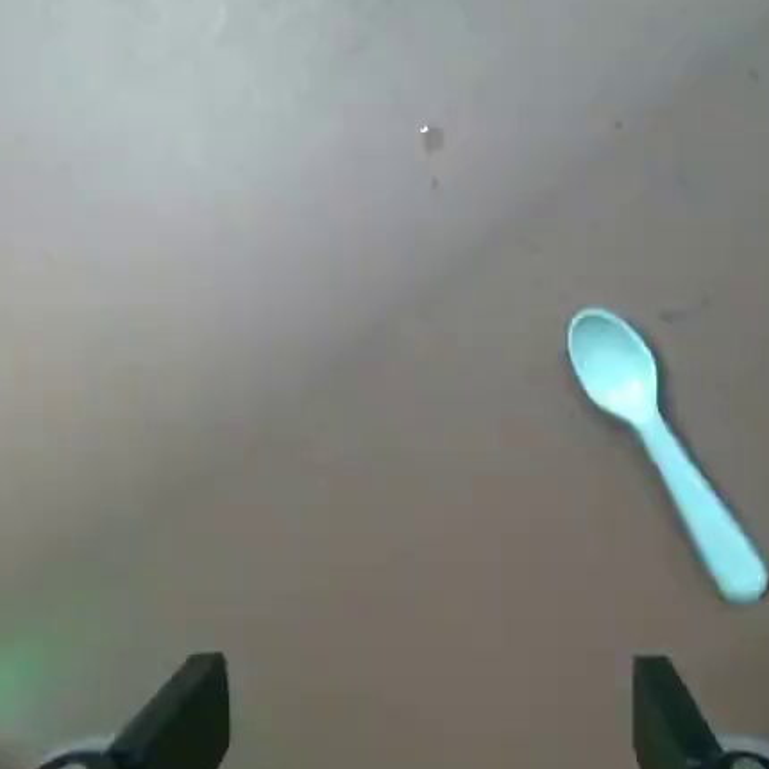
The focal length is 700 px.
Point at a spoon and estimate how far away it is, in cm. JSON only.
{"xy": [612, 360], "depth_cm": 31.3}
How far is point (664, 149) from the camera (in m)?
0.289
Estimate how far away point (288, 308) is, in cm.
34.2
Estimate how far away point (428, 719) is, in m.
0.382
